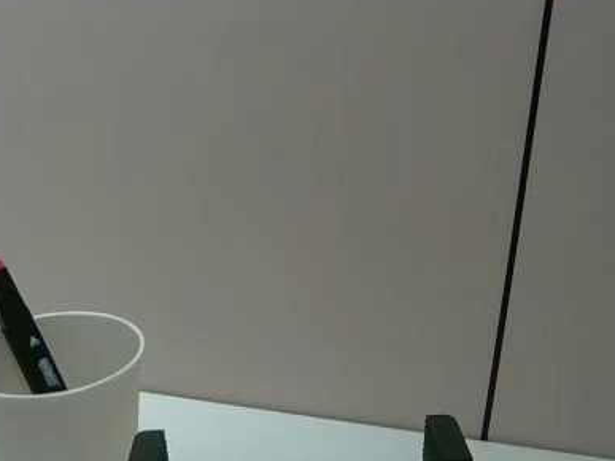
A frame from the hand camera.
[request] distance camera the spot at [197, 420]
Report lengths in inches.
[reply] 17.4 in
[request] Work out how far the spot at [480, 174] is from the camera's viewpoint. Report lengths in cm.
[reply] 37.9 cm
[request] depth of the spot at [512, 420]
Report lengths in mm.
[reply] 425 mm
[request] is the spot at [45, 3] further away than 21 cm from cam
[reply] yes
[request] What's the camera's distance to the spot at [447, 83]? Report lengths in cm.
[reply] 36.7 cm
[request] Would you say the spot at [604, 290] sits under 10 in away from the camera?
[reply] no
